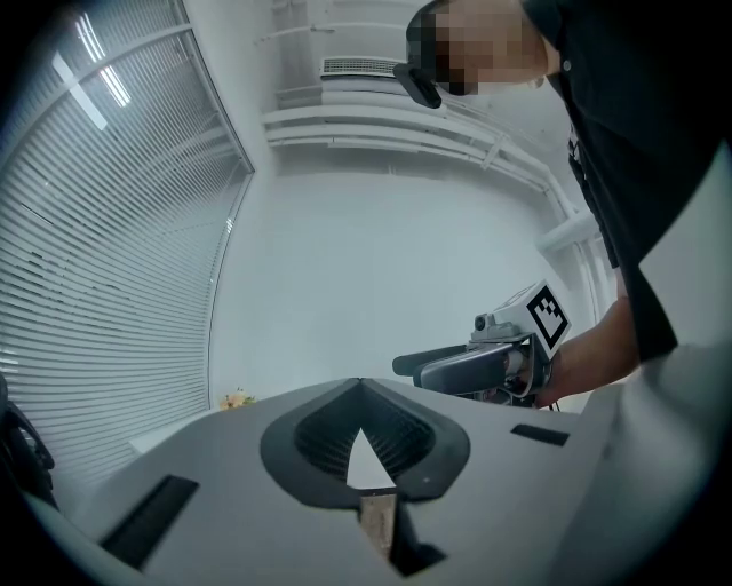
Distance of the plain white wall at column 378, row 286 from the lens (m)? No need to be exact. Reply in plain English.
In camera coordinates, the plain white wall at column 378, row 286 has a depth of 1.15 m.
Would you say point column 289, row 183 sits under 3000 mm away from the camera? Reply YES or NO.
YES.
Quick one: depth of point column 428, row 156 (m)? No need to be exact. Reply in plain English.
Looking through the camera, point column 428, row 156 is about 1.54 m away.
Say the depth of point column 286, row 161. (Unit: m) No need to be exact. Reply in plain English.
The camera sees point column 286, row 161 at a depth of 1.39 m.
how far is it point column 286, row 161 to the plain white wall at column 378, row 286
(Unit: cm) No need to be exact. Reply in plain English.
The distance of point column 286, row 161 from the plain white wall at column 378, row 286 is about 156 cm.
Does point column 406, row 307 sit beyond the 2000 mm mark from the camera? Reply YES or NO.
NO.
